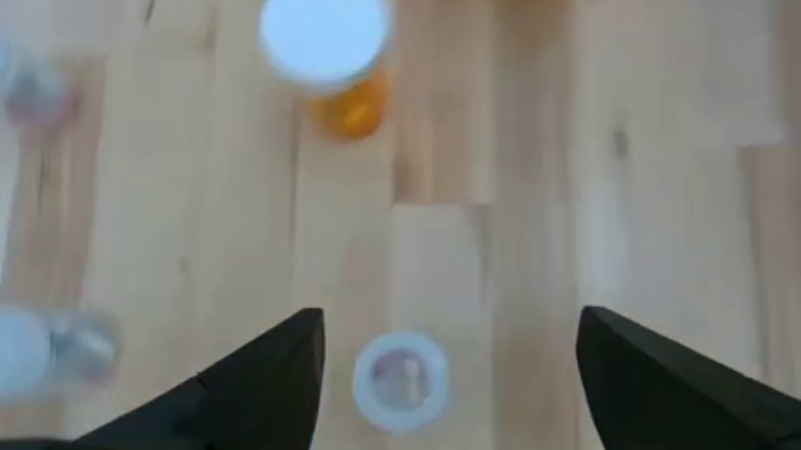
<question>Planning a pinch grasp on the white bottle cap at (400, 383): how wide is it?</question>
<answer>40 mm.</answer>
